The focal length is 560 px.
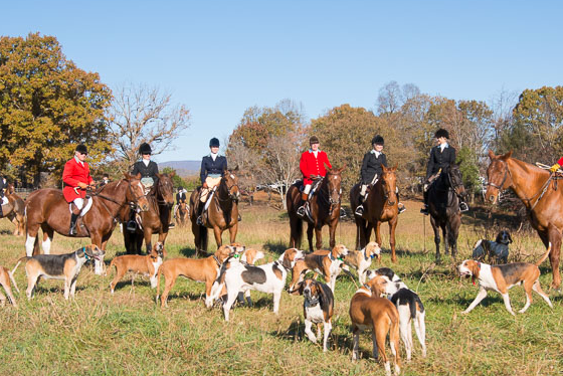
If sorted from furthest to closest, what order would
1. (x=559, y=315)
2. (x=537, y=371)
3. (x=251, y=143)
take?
1. (x=251, y=143)
2. (x=559, y=315)
3. (x=537, y=371)

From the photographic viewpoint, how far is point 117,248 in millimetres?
15222

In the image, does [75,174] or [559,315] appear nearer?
[559,315]

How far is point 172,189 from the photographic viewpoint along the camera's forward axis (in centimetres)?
1212

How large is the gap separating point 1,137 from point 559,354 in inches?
1502

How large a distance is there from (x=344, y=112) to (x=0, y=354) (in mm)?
46228

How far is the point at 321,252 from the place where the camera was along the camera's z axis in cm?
901

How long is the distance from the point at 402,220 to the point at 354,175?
5.50m

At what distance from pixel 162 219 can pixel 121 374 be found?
7350mm

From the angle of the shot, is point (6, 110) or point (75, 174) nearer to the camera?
point (75, 174)

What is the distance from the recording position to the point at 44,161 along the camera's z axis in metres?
37.8

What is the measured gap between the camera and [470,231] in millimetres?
20844

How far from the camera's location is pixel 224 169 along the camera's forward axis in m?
12.7

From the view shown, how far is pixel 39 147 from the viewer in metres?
36.9

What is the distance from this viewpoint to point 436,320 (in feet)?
24.1

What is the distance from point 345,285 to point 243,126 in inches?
2203

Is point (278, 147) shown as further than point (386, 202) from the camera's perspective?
Yes

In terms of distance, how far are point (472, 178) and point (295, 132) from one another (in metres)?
25.8

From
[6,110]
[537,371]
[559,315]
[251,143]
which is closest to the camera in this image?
[537,371]

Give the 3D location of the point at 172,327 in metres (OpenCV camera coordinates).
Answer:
(-1.31, 1.68, 6.68)

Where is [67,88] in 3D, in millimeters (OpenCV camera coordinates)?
(-14347, -6595, 38797)

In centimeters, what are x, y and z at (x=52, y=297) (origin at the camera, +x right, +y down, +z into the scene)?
(-353, 169, 866)

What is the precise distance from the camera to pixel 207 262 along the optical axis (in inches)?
337
